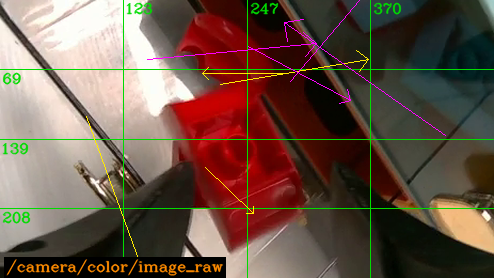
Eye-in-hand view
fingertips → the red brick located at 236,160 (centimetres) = 1.2
